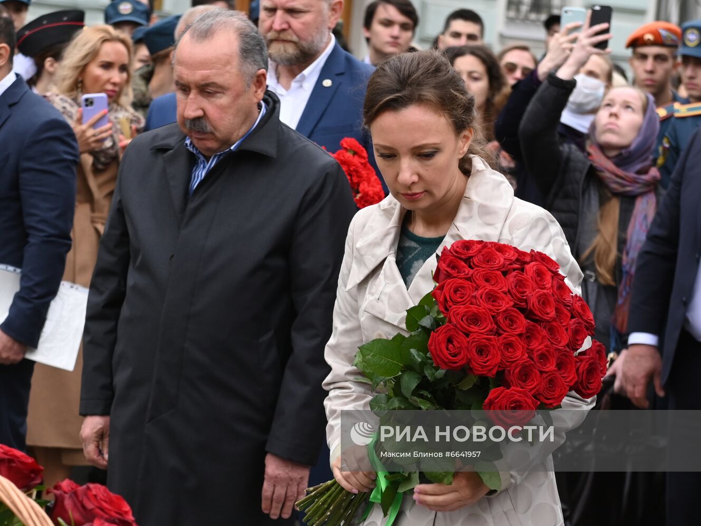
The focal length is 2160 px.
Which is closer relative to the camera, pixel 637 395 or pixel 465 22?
pixel 637 395

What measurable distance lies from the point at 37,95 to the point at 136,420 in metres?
2.59

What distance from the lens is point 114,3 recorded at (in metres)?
16.1

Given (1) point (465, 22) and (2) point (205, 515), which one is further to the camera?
(1) point (465, 22)

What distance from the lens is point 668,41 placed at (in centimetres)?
1662

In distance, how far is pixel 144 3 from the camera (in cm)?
1675

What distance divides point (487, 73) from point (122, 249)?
4918 millimetres

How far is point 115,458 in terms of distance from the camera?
7.17m

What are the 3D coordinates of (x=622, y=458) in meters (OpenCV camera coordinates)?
(1.35, 0.97, 10.74)

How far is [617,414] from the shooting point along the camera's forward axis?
10883 millimetres

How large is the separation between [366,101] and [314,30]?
377 cm

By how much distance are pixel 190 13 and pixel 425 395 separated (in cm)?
718

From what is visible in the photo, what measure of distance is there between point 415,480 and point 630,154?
20.9 feet

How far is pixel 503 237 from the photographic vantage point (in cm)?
550

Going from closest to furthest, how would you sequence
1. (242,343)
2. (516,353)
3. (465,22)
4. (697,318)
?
(516,353)
(242,343)
(697,318)
(465,22)

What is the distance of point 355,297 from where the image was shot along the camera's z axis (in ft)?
19.3

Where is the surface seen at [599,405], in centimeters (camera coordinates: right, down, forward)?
(127, 73, 1101)

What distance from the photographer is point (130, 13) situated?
16000 millimetres

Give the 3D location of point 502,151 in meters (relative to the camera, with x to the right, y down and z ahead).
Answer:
(0.85, -0.62, 12.11)

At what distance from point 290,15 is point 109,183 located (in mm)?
2545

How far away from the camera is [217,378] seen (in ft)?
22.5

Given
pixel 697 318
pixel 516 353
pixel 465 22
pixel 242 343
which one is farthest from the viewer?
pixel 465 22

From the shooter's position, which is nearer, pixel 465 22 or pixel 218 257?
pixel 218 257
